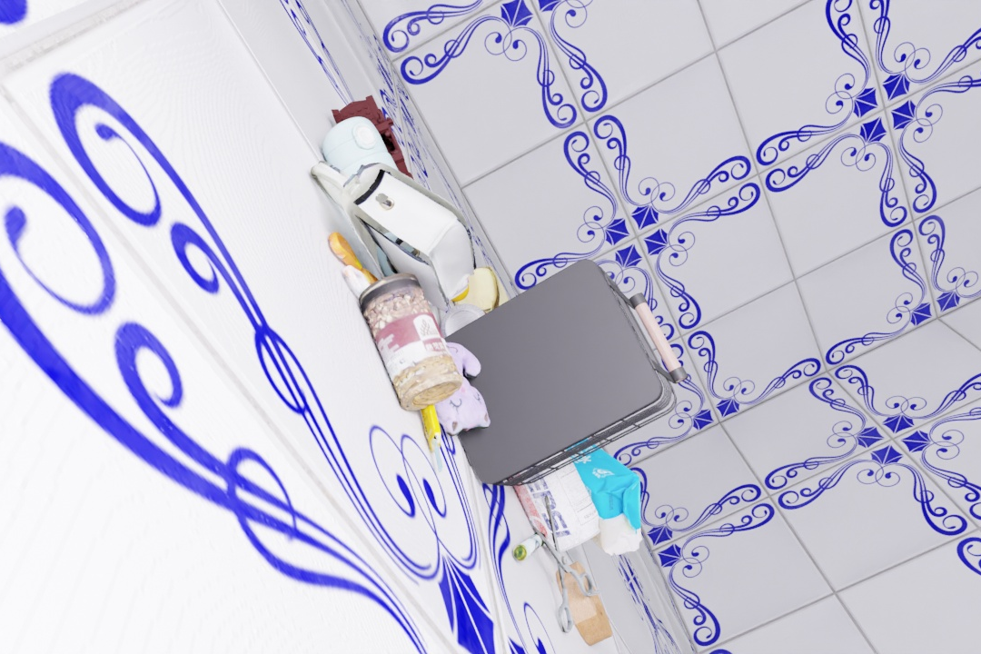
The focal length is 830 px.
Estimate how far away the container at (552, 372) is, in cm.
88.9
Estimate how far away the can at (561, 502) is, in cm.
101.3
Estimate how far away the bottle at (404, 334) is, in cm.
71.1
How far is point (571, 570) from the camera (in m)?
0.911
